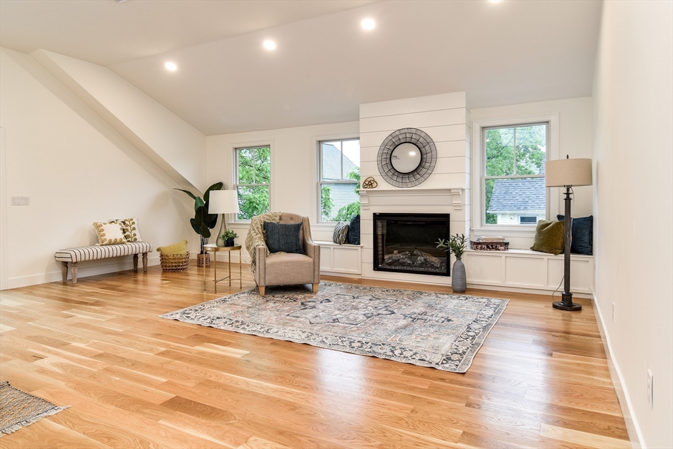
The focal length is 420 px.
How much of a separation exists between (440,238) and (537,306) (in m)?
1.49

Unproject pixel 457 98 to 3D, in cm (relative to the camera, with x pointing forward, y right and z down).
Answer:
(525, 151, -157)

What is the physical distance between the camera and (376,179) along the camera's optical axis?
5.80 m

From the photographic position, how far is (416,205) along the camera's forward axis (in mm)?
5602

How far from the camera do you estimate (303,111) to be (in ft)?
20.9

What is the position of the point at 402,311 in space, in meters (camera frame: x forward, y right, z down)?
(4.03, 0.63, 0.84)

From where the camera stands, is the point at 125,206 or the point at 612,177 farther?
the point at 125,206

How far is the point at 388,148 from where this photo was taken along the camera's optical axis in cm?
566

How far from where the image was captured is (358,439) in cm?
187

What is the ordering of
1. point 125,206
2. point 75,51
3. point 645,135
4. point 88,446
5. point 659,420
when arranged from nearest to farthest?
point 659,420, point 645,135, point 88,446, point 75,51, point 125,206

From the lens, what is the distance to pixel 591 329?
3.51 m

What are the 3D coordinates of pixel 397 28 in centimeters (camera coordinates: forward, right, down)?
(441, 64, -205)

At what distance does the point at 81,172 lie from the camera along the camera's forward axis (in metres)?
6.04

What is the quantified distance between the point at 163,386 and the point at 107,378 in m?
0.40

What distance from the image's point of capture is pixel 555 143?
5.13m

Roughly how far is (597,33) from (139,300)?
5385mm

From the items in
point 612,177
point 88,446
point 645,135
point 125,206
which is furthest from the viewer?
point 125,206

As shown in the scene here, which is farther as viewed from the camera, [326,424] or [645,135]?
[326,424]

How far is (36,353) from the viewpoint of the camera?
2984 mm

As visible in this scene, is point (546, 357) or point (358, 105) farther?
point (358, 105)

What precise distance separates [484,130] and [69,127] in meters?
5.71

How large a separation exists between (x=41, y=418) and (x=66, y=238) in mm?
4504

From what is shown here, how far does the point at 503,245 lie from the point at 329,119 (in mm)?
3156
